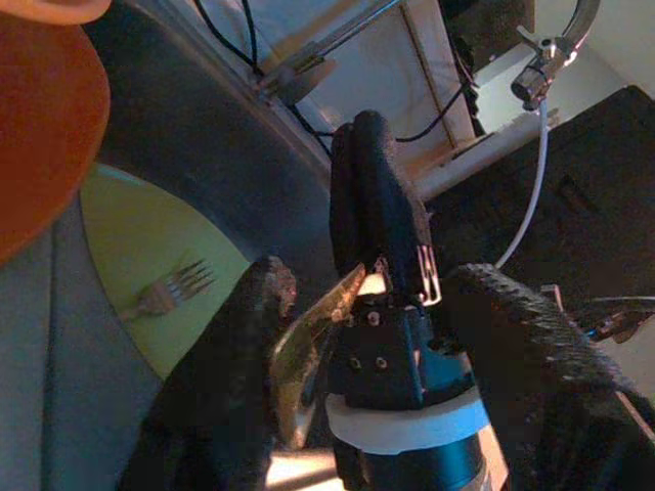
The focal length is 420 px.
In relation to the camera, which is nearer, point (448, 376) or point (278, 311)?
point (278, 311)

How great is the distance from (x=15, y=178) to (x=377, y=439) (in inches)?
5.98

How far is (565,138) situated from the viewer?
600 mm

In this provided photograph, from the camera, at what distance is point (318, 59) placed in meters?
0.461

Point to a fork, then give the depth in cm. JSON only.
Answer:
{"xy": [169, 292], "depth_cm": 34.7}

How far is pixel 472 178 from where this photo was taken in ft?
2.105

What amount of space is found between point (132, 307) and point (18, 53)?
0.672 feet

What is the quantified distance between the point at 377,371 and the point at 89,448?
0.094 m

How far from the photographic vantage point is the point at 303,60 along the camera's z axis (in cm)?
46.5

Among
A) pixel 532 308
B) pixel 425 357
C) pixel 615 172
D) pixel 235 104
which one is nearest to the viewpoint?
pixel 532 308

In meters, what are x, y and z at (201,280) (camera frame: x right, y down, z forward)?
(-0.114, 0.028, 0.371)

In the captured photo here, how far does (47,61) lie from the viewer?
169mm

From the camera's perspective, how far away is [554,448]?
0.063 m

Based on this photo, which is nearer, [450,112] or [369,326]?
[369,326]

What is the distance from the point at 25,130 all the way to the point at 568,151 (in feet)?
2.118

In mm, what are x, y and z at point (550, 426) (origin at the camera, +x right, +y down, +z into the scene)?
(34, 27, 63)

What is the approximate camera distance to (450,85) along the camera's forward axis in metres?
0.628

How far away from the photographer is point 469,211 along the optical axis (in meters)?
0.632
